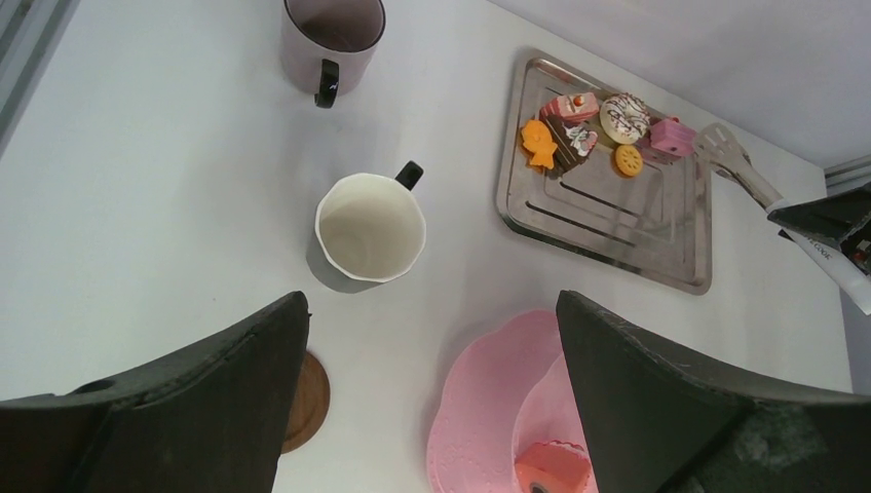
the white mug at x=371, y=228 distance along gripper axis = 0.190 meters
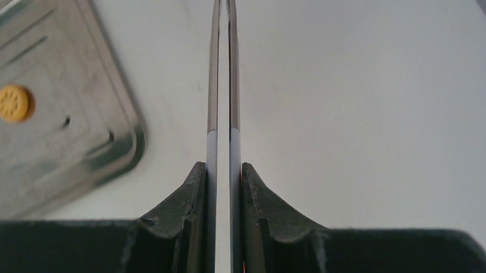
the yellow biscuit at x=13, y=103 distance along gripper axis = 0.159 meters
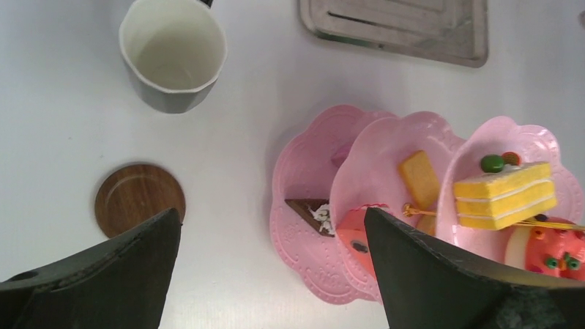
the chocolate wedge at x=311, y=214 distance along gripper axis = 0.129 meters
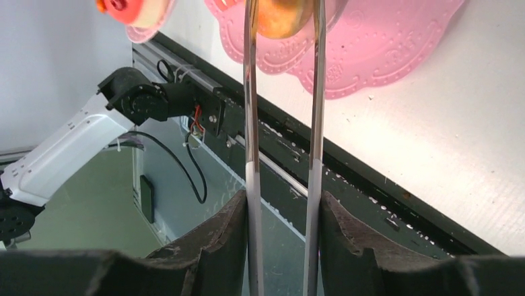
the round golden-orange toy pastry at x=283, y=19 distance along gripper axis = 0.131 meters
